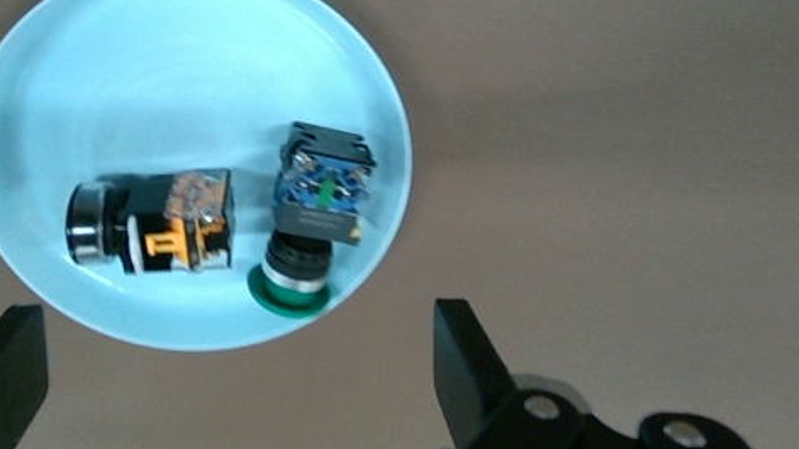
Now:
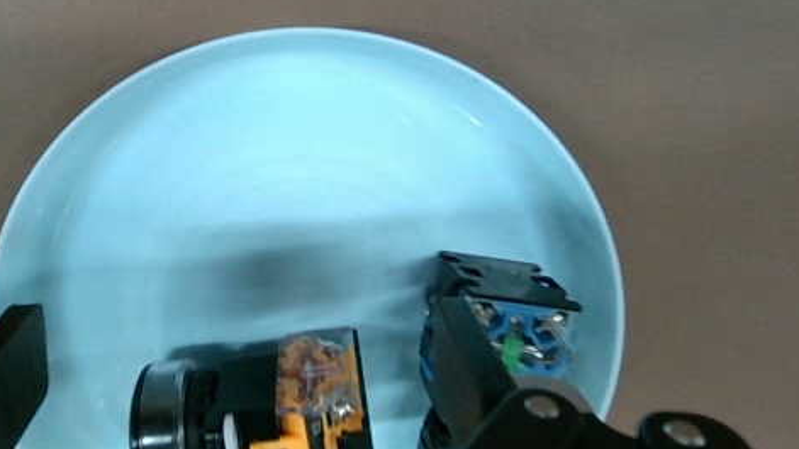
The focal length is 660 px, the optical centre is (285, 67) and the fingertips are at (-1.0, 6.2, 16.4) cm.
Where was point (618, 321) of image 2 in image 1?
[406, 175]
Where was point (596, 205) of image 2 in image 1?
[397, 99]
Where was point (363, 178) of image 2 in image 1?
[242, 66]
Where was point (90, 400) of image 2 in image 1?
[39, 203]
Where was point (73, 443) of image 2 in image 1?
[26, 231]
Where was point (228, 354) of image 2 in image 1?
[138, 180]
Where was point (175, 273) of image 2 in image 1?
[103, 123]
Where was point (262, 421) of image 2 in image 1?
[154, 220]
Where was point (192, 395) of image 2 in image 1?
[109, 204]
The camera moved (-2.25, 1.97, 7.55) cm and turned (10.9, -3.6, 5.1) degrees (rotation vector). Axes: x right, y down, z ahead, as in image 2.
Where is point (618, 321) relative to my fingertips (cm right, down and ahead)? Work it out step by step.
Match in image 1: (406, 175)
Lens distortion: small
With the camera's turn undone = (406, 175) rotated by (-10.9, 3.6, -5.1) degrees = (472, 298)
Shift in x = 472 − 618 = -146 px
Pixels from centre = 472 − 285 = 187 px
Depth = (focal length × move right − pixels from centre × move ahead) ÷ shift = (660 × (-2.25) − 187 × 7.55) ÷ (-146) = (-1485 − 1411.85) ÷ (-146) = -2896.85 ÷ (-146) = 19.8 cm
Right of the camera = (x − centre x) × depth ÷ focal length = (618 − 285) × 19.8 ÷ 660 = 10.0 cm
Down from the camera = (y − centre y) × depth ÷ focal length = (321 − 67) × 19.8 ÷ 660 = 7.6 cm
From the fingertips = (right, down, depth) − fingertips = (10.0, 7.6, 19.8) − (-1.0, 6.2, 16.4) = (11.0, 1.4, 3.4) cm
Is that point where the fingertips would close? no
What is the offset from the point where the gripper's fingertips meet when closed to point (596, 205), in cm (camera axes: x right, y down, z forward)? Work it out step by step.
Match in image 1: (397, 99)
Lens distortion: small
With the camera's turn undone = (397, 99) rotated by (-10.9, 3.6, -5.1) degrees = (452, 216)
Shift in x = 452 − 596 = -144 px
Pixels from centre = 452 − 285 = 167 px
Depth = (focal length × move right − pixels from centre × move ahead) ÷ shift = (660 × (-2.25) − 167 × 7.55) ÷ (-144) = (-1485 − 1260.85) ÷ (-144) = -2745.85 ÷ (-144) = 19.1 cm
Right of the camera = (x − centre x) × depth ÷ focal length = (596 − 285) × 19.1 ÷ 660 = 9.0 cm
Down from the camera = (y − centre y) × depth ÷ focal length = (205 − 67) × 19.1 ÷ 660 = 4.0 cm
From the fingertips = (right, down, depth) − fingertips = (9.0, 4.0, 19.1) − (-1.0, 6.2, 16.4) = (10.0, -2.2, 2.7) cm
Is that point where the fingertips would close? no
